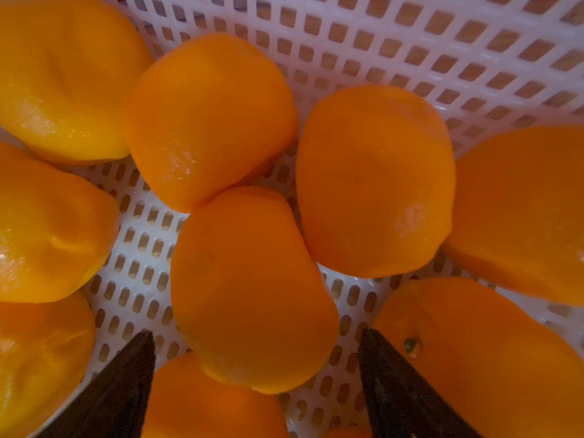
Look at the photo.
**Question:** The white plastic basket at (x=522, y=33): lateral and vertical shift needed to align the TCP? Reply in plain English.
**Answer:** Needs 8.1 cm to the right and 8.9 cm up to point at the white plastic basket.

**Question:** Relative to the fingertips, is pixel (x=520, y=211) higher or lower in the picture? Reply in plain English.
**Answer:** In the picture, pixel (x=520, y=211) appears higher than the fingertips.

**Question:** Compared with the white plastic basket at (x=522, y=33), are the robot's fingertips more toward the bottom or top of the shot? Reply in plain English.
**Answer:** The robot's fingertips are closer to the bottom edge than the white plastic basket at (x=522, y=33).

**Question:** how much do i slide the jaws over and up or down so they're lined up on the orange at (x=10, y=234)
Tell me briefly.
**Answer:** Roughly 9.6 cm to the left and 2.5 cm up.

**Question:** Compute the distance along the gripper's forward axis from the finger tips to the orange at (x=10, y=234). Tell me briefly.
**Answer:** Roughly 2.5 cm ahead of the tips.

